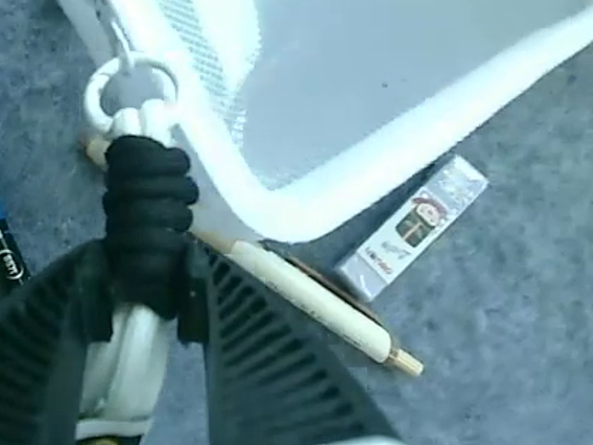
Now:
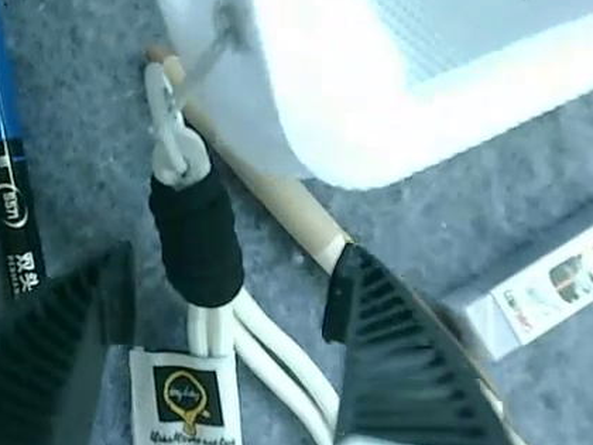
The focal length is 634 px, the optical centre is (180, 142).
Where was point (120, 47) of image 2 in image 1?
[61, 140]
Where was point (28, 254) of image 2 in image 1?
hidden
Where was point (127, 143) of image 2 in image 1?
[79, 208]
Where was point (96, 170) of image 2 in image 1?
[61, 231]
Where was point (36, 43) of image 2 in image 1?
out of view
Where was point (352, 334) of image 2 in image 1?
on the gripper
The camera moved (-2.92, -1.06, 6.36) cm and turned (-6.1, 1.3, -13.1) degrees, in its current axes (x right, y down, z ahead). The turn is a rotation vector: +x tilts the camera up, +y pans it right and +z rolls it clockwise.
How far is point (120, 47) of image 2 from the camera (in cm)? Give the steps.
In image 1: (61, 140)
Lens distortion: small
Without the rotation = (61, 140) rotated by (6.1, -1.3, 13.1) degrees = (56, 44)
Shift in x = 56 - 120 = -64 px
Pixels from centre = 56 - 180 = -124 px
Depth = (focal length * move right - pixels from centre * move ahead) / shift = (634 * (-2.92) - (-124) * 6.36) / (-64) = (-1851.28 - (-788.64)) / (-64) = -1062.64 / (-64) = 16.6 cm
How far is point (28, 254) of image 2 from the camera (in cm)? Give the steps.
In image 1: hidden, so can't triangulate
Depth ~ 15.3 cm
